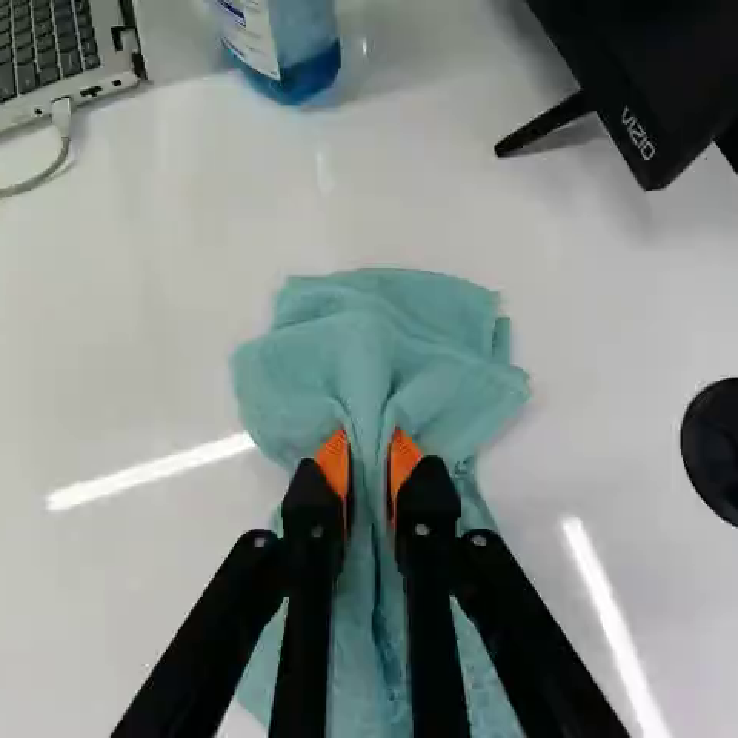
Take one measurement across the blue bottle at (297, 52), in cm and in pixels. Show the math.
Actual size ≈ 7.8 cm
Edge pixels: (229, 52), (340, 52)
Size in pixels = 340 - 229 = 111 px
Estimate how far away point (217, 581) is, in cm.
11.0
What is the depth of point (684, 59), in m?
0.159
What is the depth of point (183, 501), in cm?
20.6
